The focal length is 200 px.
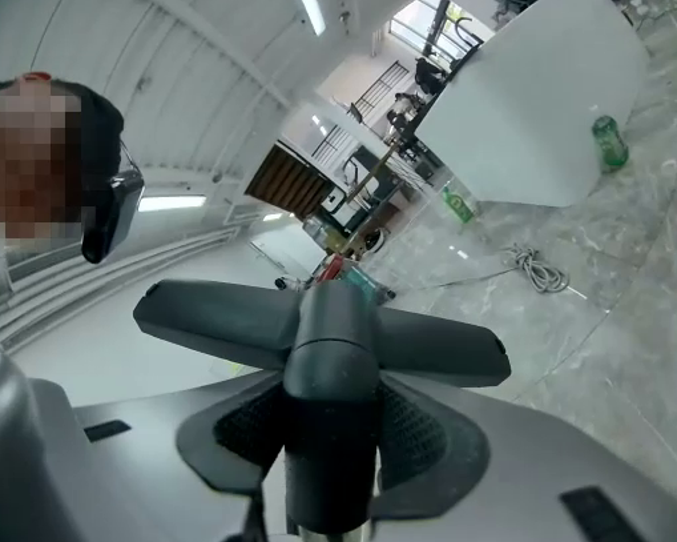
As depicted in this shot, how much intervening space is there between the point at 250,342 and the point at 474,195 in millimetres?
1378

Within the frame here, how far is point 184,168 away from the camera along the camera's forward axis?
7.361 feet

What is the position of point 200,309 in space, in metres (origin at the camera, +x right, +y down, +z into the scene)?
(-0.084, 0.023, 0.106)

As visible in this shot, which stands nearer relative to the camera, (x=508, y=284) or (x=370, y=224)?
(x=508, y=284)

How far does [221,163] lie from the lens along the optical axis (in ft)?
9.274

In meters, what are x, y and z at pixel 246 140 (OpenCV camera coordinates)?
(-1.567, -2.244, 2.918)

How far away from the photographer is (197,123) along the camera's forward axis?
1888 mm

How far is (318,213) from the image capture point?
4423 millimetres

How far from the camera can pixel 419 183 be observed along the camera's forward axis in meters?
2.988

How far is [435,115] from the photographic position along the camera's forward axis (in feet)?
2.243

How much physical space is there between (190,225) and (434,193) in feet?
12.985

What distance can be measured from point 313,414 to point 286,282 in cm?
399.4

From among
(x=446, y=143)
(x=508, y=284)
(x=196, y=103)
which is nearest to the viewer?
(x=508, y=284)

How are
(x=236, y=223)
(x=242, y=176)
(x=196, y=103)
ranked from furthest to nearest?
(x=236, y=223)
(x=242, y=176)
(x=196, y=103)

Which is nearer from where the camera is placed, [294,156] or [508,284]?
[508,284]

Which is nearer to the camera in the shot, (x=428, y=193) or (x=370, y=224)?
(x=428, y=193)

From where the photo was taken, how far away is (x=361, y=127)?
9.717ft

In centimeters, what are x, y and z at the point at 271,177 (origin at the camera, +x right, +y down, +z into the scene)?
(-141.5, -199.3, 395.2)

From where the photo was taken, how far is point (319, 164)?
3701mm

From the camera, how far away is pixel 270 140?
3.139m

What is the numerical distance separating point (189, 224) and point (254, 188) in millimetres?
1550

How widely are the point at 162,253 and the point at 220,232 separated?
53.06 inches

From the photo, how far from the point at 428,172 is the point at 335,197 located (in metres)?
1.884
